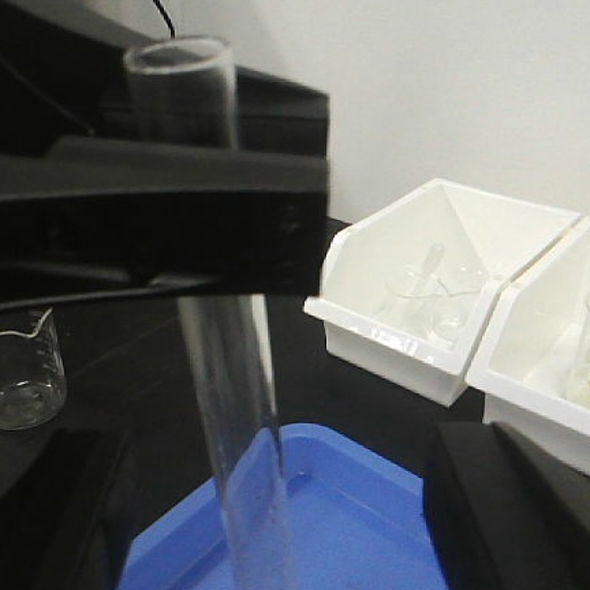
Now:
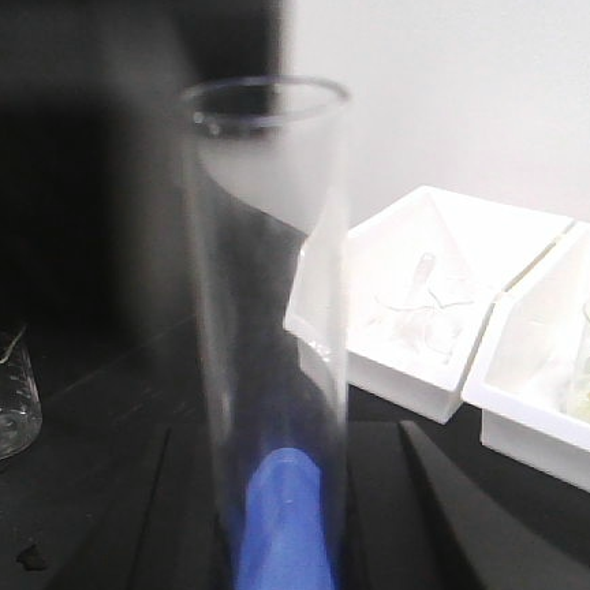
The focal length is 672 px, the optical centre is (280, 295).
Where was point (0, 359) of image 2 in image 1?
[30, 334]
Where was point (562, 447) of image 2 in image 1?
[560, 430]
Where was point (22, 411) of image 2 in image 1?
[48, 384]
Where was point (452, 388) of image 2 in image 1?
[457, 373]
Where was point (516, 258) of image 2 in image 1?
[524, 250]
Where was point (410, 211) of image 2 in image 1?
[422, 201]
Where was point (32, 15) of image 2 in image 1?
moved
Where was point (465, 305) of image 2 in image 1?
[472, 294]
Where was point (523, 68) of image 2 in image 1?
[537, 65]
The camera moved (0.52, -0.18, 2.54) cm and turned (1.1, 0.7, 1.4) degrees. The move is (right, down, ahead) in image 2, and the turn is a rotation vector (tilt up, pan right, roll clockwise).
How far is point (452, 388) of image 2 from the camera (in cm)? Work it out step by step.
In image 1: (457, 373)
Lens distortion: small
With the camera's turn undone = (457, 373) rotated by (-1.1, -0.7, -1.4) degrees = (451, 382)
Shift in y = 382 - 388 = -6 px, too small to triangulate
Depth: about 49.3 cm
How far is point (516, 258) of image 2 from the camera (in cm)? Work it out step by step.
In image 1: (524, 250)
Lens distortion: small
With the camera's turn undone = (524, 250) rotated by (-1.1, -0.7, -1.4) degrees = (513, 257)
Shift in x = 513 - 516 = -3 px, too small to triangulate
Depth: about 65.6 cm
